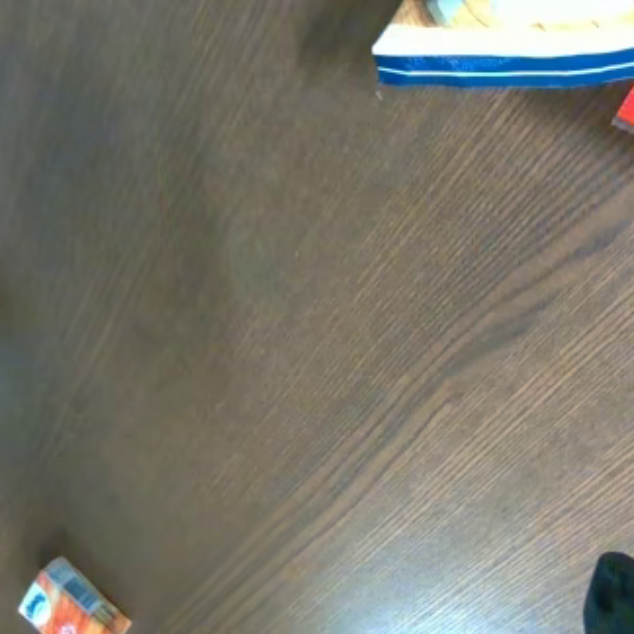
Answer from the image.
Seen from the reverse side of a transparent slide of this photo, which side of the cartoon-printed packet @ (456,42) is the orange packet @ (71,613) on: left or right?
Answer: right
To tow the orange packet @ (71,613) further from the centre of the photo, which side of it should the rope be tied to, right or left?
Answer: left
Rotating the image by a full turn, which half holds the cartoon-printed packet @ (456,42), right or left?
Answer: right
